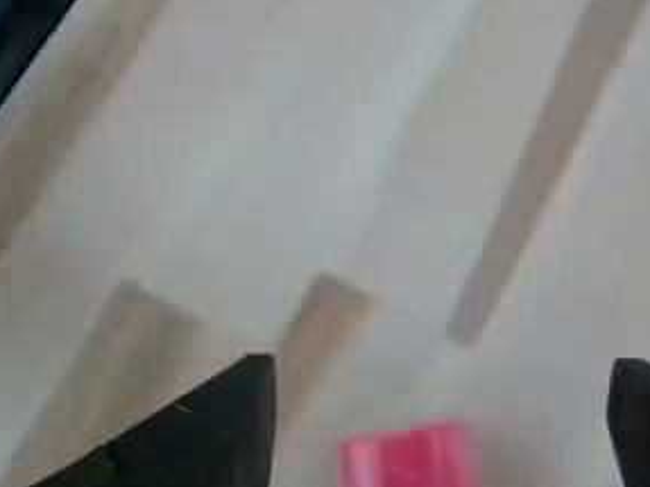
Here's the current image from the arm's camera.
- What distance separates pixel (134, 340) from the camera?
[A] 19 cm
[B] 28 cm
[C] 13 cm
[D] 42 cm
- [A]
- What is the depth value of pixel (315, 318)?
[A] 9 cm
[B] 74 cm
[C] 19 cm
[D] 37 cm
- [C]
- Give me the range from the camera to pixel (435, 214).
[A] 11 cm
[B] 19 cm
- [B]
